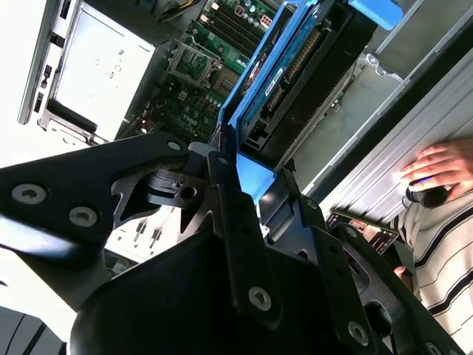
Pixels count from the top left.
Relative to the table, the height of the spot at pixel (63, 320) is 42.3 centimetres.
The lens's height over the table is 45.8 centimetres.
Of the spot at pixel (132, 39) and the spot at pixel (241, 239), the spot at pixel (241, 239) is higher.
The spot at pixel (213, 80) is 0.0 centimetres above the table.
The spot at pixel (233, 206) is 38.9 centimetres above the table.
